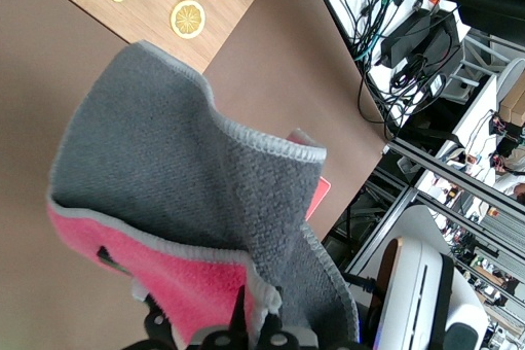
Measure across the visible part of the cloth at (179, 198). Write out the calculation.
Real span: about 14.1 cm
Edges: (67, 130), (354, 305)
Span in pixels = sqrt((354 - 67)^2 + (305 - 130)^2) = 336 px
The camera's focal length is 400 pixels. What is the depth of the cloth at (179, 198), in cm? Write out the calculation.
Depth = focal length * real span / span in pixels = 400 * 14.1 / 336 = 16.8 cm
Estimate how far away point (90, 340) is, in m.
0.820
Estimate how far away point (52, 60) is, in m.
0.505
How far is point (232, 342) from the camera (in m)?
0.117
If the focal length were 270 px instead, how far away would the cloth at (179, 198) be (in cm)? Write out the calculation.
Depth = focal length * real span / span in pixels = 270 * 14.1 / 336 = 11.3 cm
